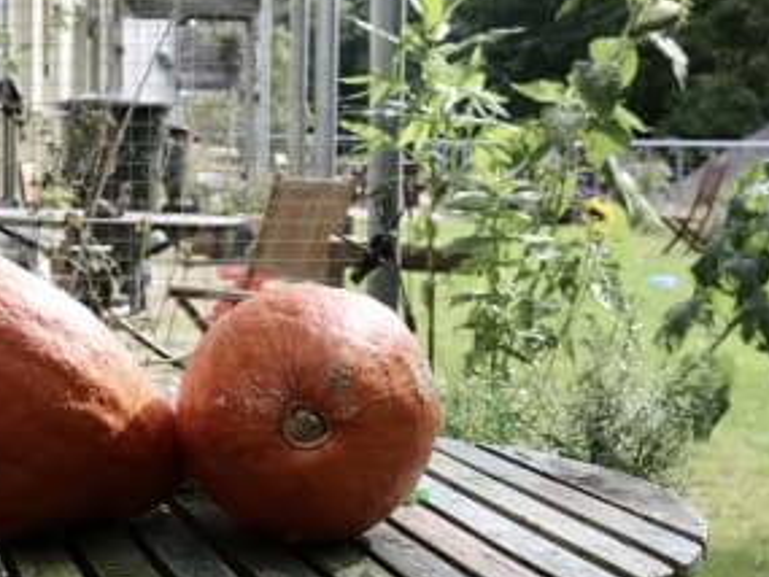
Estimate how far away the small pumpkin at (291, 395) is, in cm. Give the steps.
Endpoints: (175, 414), (441, 414)
Physical span ≈ 25.1 cm
Apparent span = 441 - 175 = 266 px
Focal length ≈ 1750 px
Depth = focal length * physical span / apparent span = 1750 * 25.1 / 266 = 165.1 cm
